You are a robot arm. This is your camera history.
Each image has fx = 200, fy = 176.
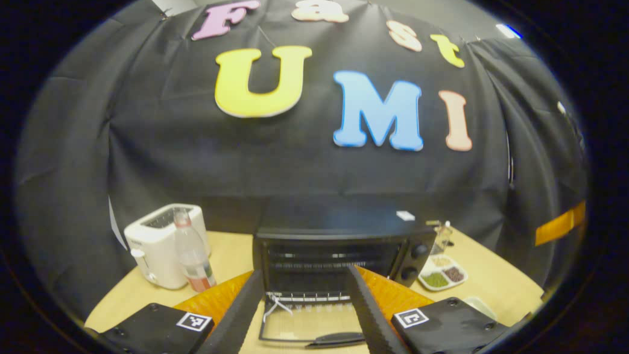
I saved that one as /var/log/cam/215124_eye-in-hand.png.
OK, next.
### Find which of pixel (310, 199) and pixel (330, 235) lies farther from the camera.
Pixel (310, 199) is deeper.

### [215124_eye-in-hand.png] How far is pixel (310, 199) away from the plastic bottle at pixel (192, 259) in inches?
Approximately 13.2 in.

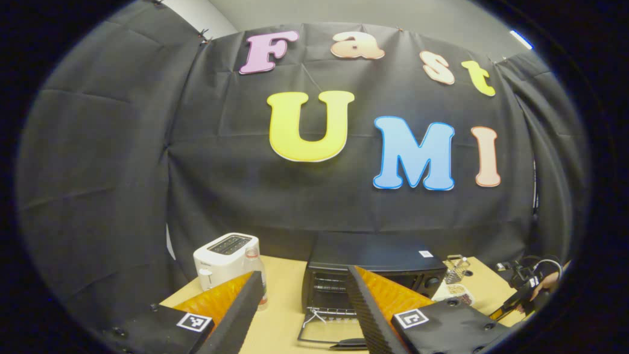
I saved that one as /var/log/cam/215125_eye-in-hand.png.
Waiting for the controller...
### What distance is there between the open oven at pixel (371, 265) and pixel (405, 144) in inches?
Somewhere around 21.3 in.

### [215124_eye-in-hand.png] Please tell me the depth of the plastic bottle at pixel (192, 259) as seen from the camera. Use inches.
Its depth is about 11.0 in.

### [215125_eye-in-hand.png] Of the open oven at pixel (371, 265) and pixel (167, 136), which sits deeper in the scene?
I'd go with pixel (167, 136).

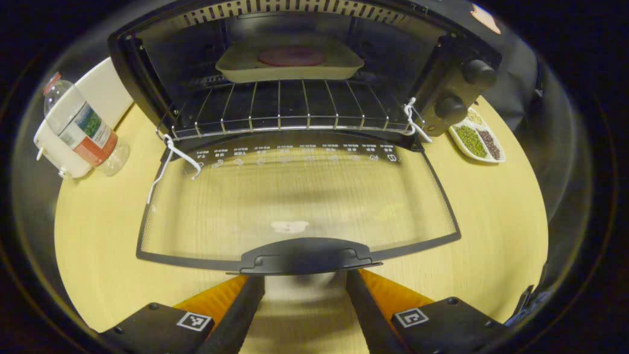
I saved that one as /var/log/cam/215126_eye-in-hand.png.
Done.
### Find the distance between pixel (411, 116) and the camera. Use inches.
Depth: 7.3 in.

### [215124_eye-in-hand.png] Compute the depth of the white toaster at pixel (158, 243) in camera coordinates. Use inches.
Maybe 10.8 in.

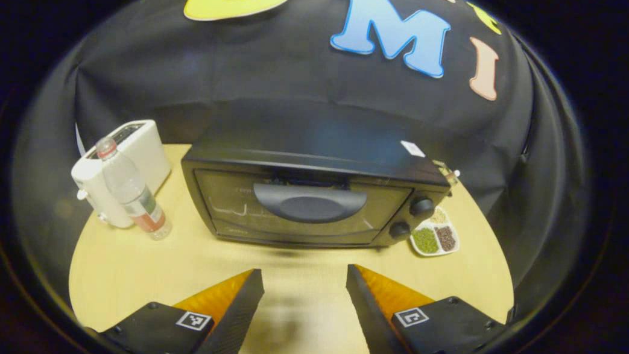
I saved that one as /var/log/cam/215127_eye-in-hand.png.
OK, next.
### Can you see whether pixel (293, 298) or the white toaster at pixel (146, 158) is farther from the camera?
That would be the white toaster at pixel (146, 158).

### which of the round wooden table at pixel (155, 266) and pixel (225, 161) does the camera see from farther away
The round wooden table at pixel (155, 266), it's more distant.

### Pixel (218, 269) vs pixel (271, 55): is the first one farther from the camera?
Nope.

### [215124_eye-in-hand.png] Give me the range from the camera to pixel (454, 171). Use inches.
Approximately 27.8 in.

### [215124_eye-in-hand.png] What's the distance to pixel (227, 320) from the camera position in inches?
Maybe 2.5 in.

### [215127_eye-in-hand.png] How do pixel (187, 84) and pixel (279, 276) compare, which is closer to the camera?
Pixel (279, 276) sits closer.

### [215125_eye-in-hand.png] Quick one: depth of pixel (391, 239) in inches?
About 21.8 in from the camera.

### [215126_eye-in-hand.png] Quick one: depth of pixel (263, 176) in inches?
I'd estimate 7.4 in.

